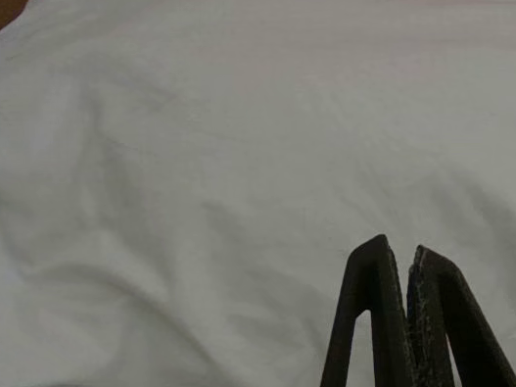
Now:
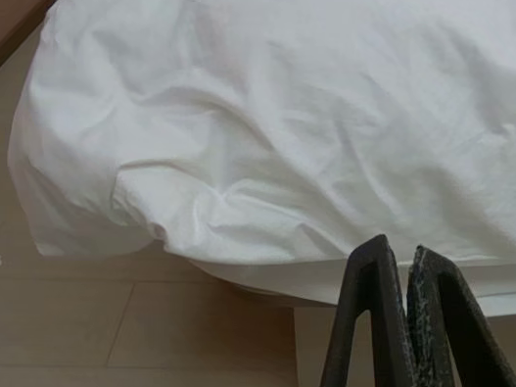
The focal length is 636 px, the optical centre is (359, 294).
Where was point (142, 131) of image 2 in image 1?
[23, 334]
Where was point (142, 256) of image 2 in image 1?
hidden
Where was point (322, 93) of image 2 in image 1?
[284, 280]
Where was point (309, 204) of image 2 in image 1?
out of view
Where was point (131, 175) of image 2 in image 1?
out of view
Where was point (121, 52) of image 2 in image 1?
[1, 206]
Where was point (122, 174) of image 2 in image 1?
out of view
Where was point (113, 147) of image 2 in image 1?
out of view
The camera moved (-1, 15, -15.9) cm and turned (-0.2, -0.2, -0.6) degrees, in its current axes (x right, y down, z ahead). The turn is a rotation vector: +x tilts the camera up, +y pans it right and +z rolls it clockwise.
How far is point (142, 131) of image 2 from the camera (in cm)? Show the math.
Match in image 1: (23, 334)
Lens distortion: small
Without the rotation = (23, 334) rotated by (0.2, 0.2, 0.6) degrees = (26, 328)
Disparity in y = 328 - 131 = 197 px
Pixels from centre = 328 - 294 = 34 px
Depth = (focal length × move down - pixels from centre × move ahead) / disparity = (636 × 15 - 34 × (-15.9)) / 197 = (9540 - (-540.6)) / 197 = 10080.6 / 197 = 51.2 cm
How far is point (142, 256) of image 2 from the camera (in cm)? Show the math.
Match in image 1: hidden, so can't triangulate
Estimated depth ≈ 114.0 cm
